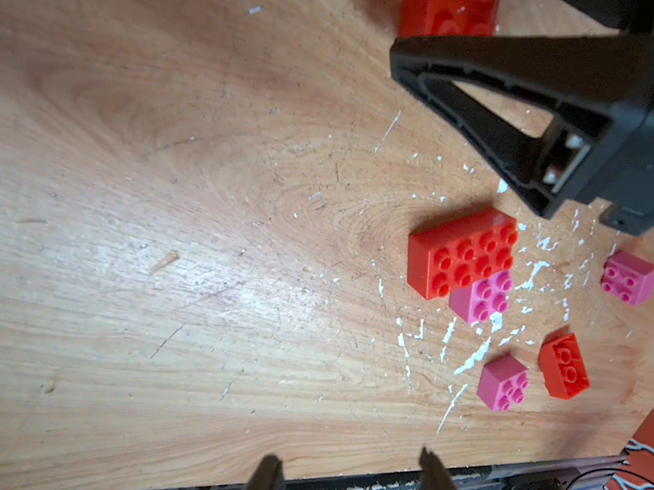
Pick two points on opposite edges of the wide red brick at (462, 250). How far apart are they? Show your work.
Physical size ~ 3.6 cm
Endpoints: (452, 220), (473, 283)
Apparent size = sqrt((473 - 452)**2 + (283 - 220)**2) = 66 px
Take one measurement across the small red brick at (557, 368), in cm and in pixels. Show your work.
Physical size ~ 4.0 cm
Endpoints: (542, 373), (583, 360)
Apparent size = sqrt((583 - 542)**2 + (373 - 360)**2) = 43 px
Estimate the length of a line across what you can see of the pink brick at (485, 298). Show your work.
Physical size ~ 3.6 cm
Endpoints: (454, 312), (510, 288)
Apparent size = sqrt((510 - 454)**2 + (312 - 288)**2) = 61 px
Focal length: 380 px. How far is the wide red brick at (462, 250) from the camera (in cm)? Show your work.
Depth = focal length * physical size / apparent size = 380 * 3.6 / 66 = 20.7 cm
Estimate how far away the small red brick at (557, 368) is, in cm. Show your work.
Depth = focal length * physical size / apparent size = 380 * 4.0 / 43 = 35.3 cm
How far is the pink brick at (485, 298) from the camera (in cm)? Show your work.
Depth = focal length * physical size / apparent size = 380 * 3.6 / 61 = 22.4 cm
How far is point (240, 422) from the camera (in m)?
0.212
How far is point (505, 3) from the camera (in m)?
0.178
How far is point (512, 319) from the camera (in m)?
0.300
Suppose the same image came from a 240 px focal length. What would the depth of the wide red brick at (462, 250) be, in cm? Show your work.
Depth = focal length * physical size / apparent size = 240 * 3.6 / 66 = 13.1 cm
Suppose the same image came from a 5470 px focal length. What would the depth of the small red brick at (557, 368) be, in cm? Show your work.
Depth = focal length * physical size / apparent size = 5470 * 4.0 / 43 = 508.8 cm
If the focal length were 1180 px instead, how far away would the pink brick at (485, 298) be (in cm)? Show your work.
Depth = focal length * physical size / apparent size = 1180 * 3.6 / 61 = 69.6 cm
